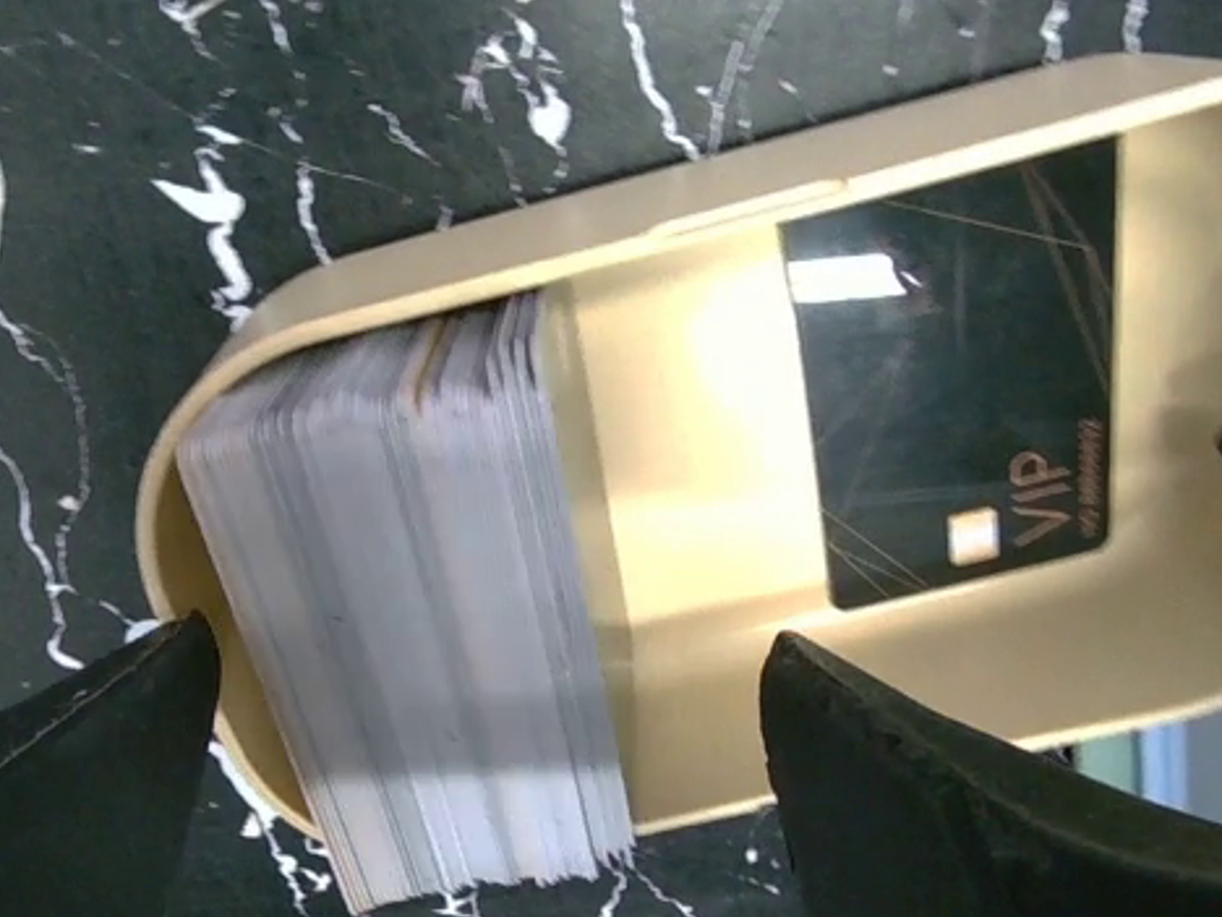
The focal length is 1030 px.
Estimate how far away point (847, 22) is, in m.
0.156
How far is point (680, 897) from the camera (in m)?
0.248
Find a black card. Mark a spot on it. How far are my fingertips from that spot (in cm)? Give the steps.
Where the fingertips would meet: at (482, 650), depth ≈ 14.9 cm
Black card: at (951, 304), depth ≈ 17.3 cm
Ahead = object depth - fingertip depth = 17.3 - 14.9 = 2.4 cm
Right of the fingertips ≈ 7.9 cm
Down from the fingertips ≈ -5.5 cm
Straight-line distance = sqrt(ahead^2 + right^2 + down^2) = sqrt(2.4^2 + 7.9^2 + (-5.5)^2) = 9.9 cm
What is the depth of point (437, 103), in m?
0.160
